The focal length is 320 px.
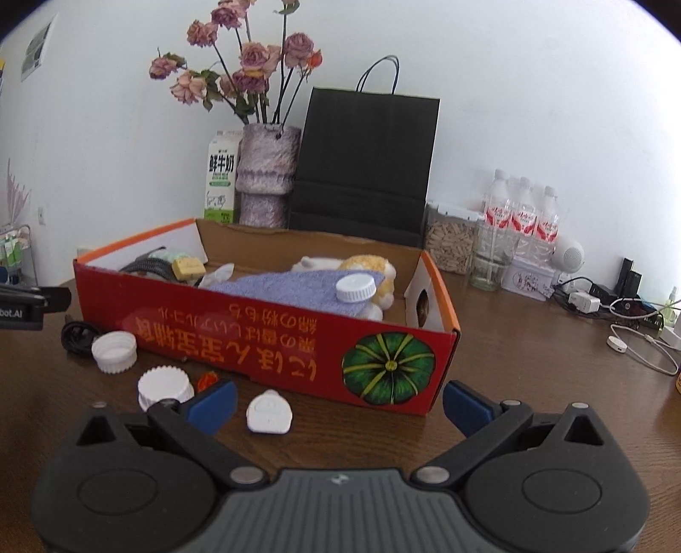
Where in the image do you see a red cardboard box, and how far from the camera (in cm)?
(264, 336), 20.3 cm

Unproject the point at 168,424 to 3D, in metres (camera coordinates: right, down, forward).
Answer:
(-0.045, 0.031, 0.070)

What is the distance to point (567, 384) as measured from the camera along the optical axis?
10.58 inches

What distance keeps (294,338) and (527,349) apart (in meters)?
0.29

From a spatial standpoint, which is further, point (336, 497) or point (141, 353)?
point (141, 353)

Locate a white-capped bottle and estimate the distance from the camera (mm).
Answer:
[356,289], 229 mm

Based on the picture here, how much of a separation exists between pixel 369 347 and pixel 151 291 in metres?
0.16

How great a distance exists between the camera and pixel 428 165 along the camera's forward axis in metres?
0.51

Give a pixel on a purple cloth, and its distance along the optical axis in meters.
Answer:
[294,289], 0.256 meters

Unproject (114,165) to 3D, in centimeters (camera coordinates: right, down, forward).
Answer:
(-75.3, -47.2, 77.2)

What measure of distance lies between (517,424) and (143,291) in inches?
9.48

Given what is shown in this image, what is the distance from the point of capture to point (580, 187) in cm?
53.8

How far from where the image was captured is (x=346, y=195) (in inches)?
22.55

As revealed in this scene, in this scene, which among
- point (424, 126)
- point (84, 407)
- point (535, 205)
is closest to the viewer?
point (84, 407)

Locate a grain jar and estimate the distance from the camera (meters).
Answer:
(451, 243), 0.566 meters

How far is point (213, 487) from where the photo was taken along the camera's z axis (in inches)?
1.93

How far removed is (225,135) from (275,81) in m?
0.17

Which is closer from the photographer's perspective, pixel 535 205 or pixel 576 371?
pixel 576 371

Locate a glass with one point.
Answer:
(492, 260)

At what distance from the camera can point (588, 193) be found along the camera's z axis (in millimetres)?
536

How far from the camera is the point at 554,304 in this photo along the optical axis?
0.52m

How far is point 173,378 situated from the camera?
19.0 cm
